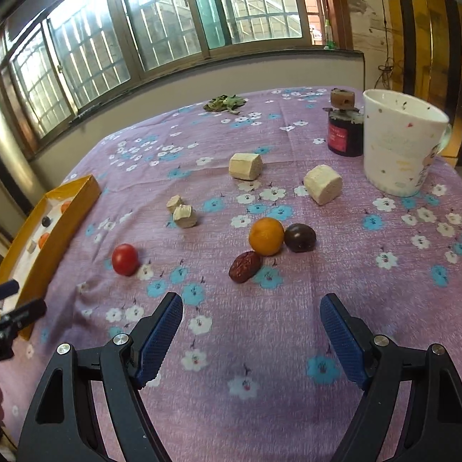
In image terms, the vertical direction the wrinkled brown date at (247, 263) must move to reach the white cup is up.
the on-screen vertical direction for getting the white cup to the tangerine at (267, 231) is down
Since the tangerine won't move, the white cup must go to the left in the image to meet it.
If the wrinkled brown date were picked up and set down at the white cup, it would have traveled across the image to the right.
